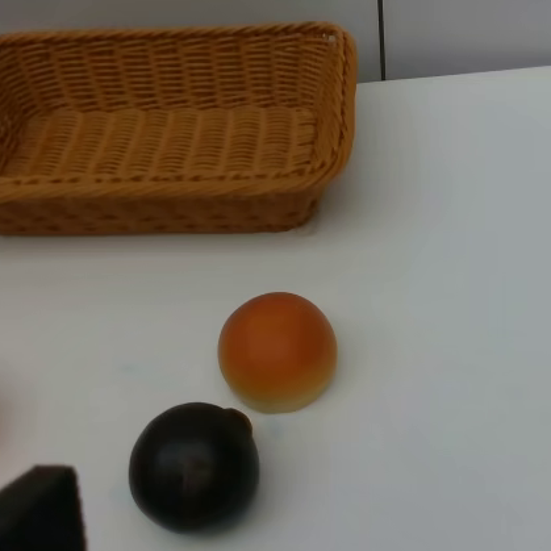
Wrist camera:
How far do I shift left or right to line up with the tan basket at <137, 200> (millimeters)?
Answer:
Estimate: 131 millimeters to the left.
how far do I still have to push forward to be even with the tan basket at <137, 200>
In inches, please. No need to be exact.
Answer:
I'd say 15 inches.
